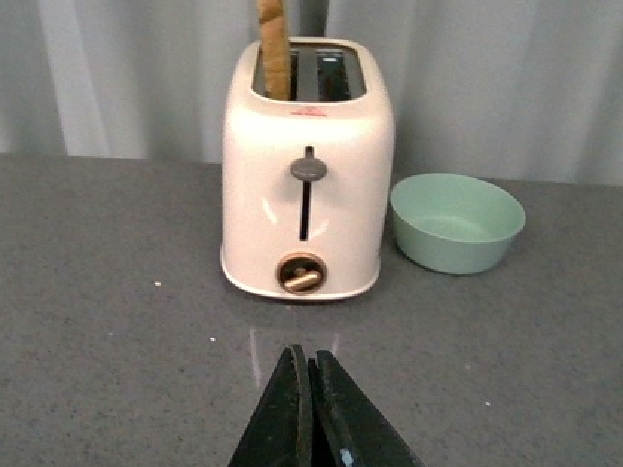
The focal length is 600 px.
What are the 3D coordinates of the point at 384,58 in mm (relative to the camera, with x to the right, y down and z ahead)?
(76, -186, 647)

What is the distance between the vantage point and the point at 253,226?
449 millimetres

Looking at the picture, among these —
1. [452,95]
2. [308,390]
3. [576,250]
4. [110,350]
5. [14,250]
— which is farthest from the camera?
[452,95]

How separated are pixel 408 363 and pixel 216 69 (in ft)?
1.223

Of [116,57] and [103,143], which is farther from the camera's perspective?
[103,143]

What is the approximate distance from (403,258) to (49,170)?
1.386 feet

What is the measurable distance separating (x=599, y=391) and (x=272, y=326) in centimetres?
24.2

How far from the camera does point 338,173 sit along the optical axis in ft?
1.382

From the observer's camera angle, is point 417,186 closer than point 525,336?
No

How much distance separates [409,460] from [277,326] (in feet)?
1.331

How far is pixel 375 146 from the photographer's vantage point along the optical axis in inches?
16.74

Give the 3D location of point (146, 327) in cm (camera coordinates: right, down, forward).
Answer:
(-13.1, 7.5, 46.0)

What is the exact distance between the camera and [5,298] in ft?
1.568

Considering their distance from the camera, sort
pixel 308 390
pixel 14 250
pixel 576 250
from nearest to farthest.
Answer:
pixel 308 390, pixel 14 250, pixel 576 250

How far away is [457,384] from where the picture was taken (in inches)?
17.21

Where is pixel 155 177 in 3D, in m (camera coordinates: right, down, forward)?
(-0.182, -0.065, 0.678)

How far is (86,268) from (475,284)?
1.141 feet

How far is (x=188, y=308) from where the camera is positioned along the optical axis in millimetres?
483

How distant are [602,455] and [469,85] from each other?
1.298 ft

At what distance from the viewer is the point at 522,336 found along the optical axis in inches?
19.18

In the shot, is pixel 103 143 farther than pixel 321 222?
Yes

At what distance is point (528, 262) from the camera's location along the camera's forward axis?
22.66 inches

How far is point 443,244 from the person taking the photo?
521 mm
